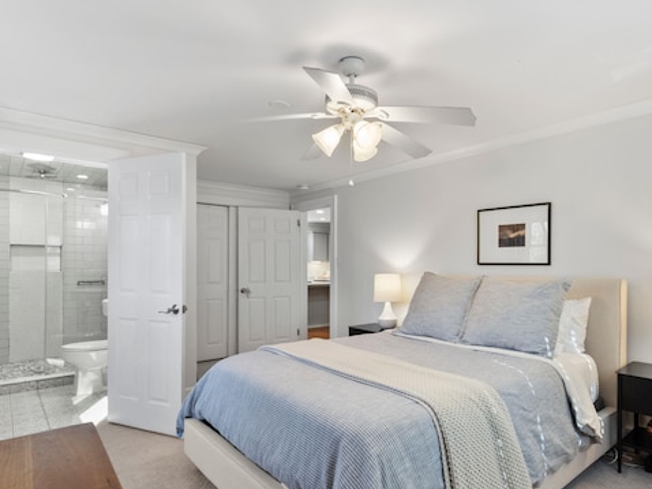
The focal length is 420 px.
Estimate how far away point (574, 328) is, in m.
2.850
